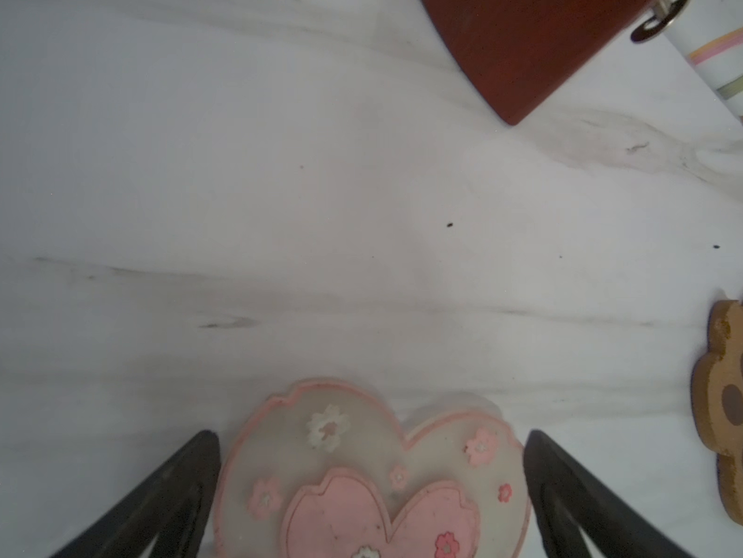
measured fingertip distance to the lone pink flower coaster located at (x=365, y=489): 28 millimeters.
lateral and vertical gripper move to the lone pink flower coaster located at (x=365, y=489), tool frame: Left 1 millimeter / down 27 millimeters.
